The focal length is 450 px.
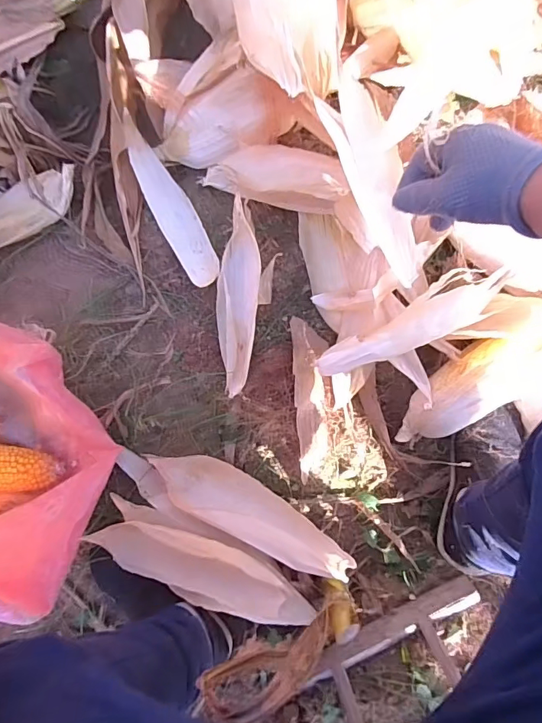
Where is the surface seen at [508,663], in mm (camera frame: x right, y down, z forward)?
(164, 209, 311)

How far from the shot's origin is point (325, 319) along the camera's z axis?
610 mm

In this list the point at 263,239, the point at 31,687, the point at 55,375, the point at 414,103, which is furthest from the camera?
the point at 263,239

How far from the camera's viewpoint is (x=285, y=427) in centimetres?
60.3

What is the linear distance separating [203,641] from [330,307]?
1.391 ft

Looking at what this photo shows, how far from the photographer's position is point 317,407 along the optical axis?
608 mm

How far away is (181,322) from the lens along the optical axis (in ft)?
2.016

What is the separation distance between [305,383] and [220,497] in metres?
0.193

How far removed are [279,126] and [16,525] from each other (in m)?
0.571

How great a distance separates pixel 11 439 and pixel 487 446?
2.089ft

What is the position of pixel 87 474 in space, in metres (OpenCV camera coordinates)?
(-0.232, 0.143, 0.574)

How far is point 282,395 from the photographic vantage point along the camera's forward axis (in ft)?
1.973

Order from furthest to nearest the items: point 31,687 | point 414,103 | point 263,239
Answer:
point 263,239, point 414,103, point 31,687

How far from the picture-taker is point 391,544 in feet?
2.029

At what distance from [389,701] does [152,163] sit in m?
0.745

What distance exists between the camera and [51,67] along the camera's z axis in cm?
64.5

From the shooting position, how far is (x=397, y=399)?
24.55 inches

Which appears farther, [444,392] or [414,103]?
[444,392]

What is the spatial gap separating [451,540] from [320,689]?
0.834 feet

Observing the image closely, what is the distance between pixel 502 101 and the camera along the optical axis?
1.372 ft

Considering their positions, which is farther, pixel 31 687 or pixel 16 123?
pixel 16 123

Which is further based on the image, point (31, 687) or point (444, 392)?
point (444, 392)

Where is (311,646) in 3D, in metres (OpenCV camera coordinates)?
(0.040, 0.285, 0.451)
